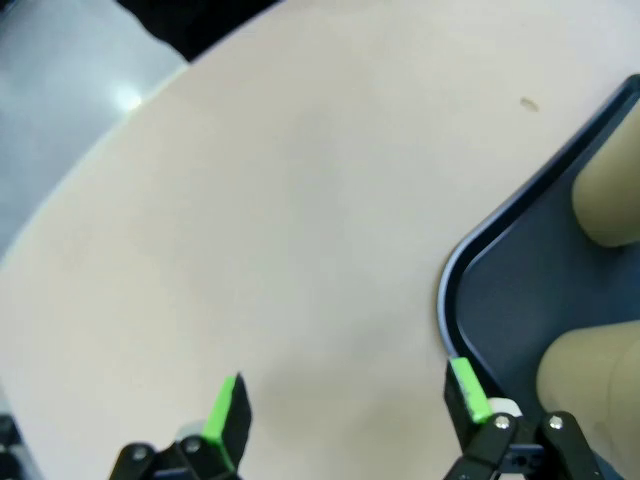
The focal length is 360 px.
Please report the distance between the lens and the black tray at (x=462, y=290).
About 22.5 centimetres

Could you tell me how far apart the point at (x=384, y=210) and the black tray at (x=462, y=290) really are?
About 7.5 centimetres

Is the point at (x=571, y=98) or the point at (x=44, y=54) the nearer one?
The point at (x=571, y=98)

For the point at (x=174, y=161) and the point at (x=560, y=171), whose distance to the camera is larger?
The point at (x=174, y=161)

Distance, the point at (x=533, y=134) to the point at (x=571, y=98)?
About 5.9 centimetres

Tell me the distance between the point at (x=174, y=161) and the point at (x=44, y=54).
About 281.6 centimetres

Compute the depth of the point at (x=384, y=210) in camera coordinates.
About 24.7 centimetres

